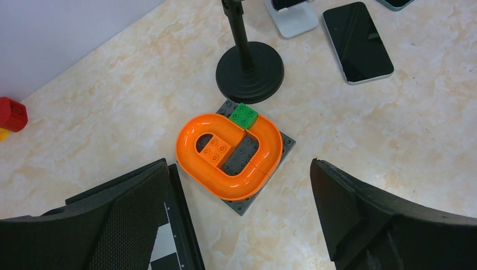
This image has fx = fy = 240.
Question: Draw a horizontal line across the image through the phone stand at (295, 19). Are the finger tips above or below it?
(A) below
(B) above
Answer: (A) below

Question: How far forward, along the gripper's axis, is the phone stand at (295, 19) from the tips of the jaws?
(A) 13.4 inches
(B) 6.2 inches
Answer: (A) 13.4 inches

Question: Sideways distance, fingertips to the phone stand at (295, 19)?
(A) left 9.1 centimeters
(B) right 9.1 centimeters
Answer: (B) right 9.1 centimeters

